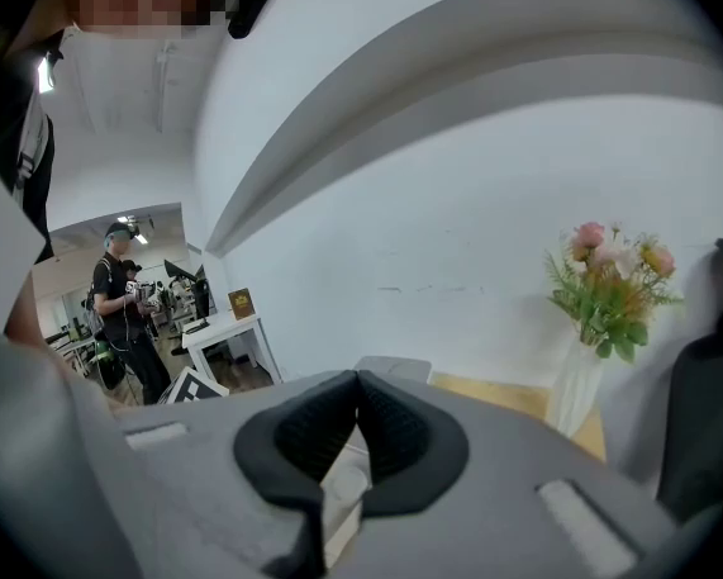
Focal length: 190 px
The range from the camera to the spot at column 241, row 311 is 144.4 centimetres.
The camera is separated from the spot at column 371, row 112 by 39.8 centimetres.
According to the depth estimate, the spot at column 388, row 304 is 55.9 centimetres from the camera.
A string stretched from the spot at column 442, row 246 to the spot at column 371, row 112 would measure 41.4 centimetres.
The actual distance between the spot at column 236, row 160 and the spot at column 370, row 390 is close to 99.5 centimetres.
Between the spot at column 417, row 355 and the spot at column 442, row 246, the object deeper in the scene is the spot at column 417, row 355.
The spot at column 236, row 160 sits 64.0 centimetres from the camera.
